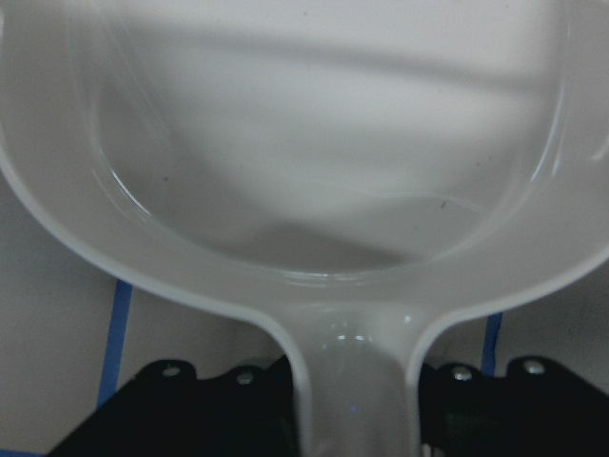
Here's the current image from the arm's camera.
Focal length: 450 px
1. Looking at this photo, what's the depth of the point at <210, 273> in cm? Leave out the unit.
15.7
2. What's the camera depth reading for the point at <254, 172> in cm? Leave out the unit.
19.2
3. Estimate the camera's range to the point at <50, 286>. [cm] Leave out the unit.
26.8
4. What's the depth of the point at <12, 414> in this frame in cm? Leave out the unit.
26.5
